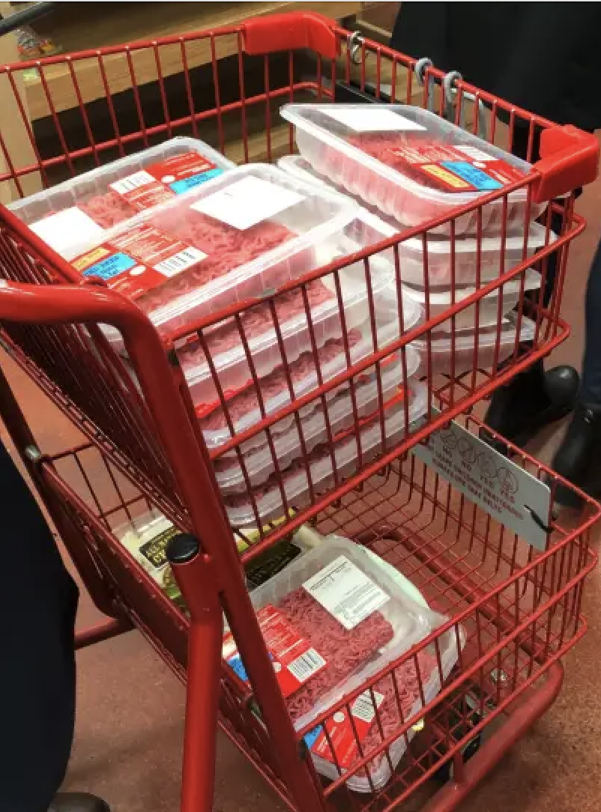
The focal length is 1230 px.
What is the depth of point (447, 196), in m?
1.07
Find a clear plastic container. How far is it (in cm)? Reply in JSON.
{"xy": [216, 244], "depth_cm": 106.2}
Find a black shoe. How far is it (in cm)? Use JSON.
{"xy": [530, 404], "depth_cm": 188.1}
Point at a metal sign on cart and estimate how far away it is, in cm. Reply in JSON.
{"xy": [490, 481], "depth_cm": 126.9}
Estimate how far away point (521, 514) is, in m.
1.25
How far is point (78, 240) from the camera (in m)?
1.09
